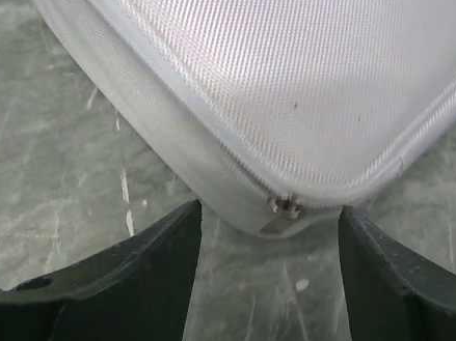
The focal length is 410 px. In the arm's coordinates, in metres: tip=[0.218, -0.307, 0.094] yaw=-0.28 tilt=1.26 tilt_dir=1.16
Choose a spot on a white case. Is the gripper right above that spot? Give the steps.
White case: at (290, 56)
Spot straight below the gripper: (269, 213)
Gap right in the picture ≈ 0.001 m
Gap up in the picture ≈ 0.058 m
Picture right, in the arm's axes = (cos(yaw), sin(yaw)) = (cos(-0.28), sin(-0.28)) = (0.961, -0.276)
Picture up, in the arm's axes = (-sin(yaw), cos(yaw)) = (0.276, 0.961)
Move = gap right × picture right + gap up × picture up = 0.001 × (0.961, -0.276) + 0.058 × (0.276, 0.961) = (0.017, 0.055) m
Goal = tip + move = (0.218, -0.307) + (0.017, 0.055) = (0.235, -0.252) m
Distance to move = √(0.017² + 0.055²) = 0.058 m
Lined up (within 0.02 m)? 0.058 ≥ 0.02, so no
